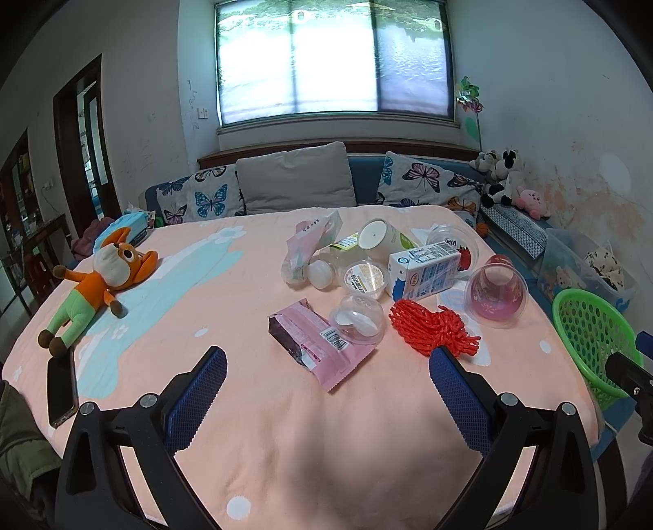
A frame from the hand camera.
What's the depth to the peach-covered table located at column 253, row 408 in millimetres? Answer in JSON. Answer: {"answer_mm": 219}
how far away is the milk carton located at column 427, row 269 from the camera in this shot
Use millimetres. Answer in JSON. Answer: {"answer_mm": 315}
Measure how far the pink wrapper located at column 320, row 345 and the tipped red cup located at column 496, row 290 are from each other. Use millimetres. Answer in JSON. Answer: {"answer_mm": 249}
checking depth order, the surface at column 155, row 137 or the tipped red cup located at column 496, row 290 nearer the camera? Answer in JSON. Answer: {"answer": "tipped red cup located at column 496, row 290"}
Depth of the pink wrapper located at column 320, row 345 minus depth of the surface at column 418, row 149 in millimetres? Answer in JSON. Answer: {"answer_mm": -1199}
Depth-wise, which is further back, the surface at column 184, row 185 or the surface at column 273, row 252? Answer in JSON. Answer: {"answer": "surface at column 184, row 185"}
